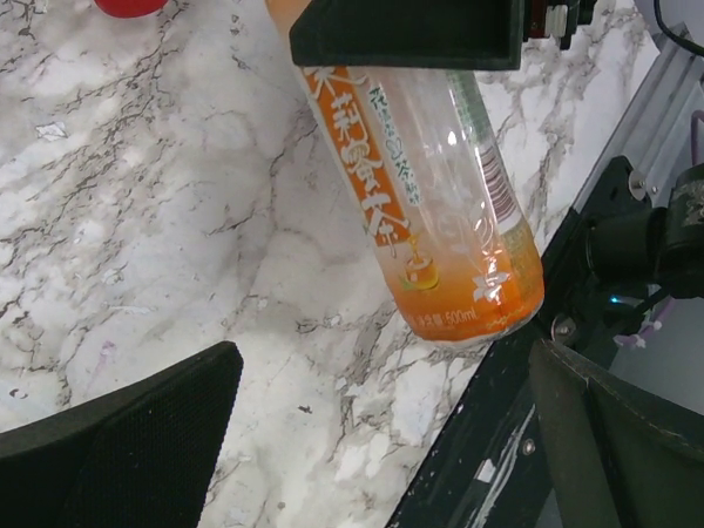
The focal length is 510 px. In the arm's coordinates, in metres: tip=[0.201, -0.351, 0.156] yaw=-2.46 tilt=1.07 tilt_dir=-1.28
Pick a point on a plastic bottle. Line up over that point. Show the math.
Plastic bottle: pixel (401, 116)
Spot straight below the gripper: (233, 340)
Error right in the image ≈ 0.020 m
Error up in the image ≈ 0.082 m
Image right, in the arm's axes = (cos(yaw), sin(yaw)) = (cos(-2.46), sin(-2.46)) = (-0.777, -0.630)
Image up, in the arm's axes = (-sin(yaw), cos(yaw)) = (0.630, -0.777)
Move = error right · image right + error up · image up = 0.020 · (-0.777, -0.630) + 0.082 · (0.630, -0.777) = (0.036, -0.076) m
Goal = tip + move = (0.201, -0.351) + (0.036, -0.076) = (0.237, -0.427) m
Distance to move = √(0.036² + (-0.076)²) = 0.084 m
Lined up already (within 0.02 m)? 0.084 ≥ 0.02, so no
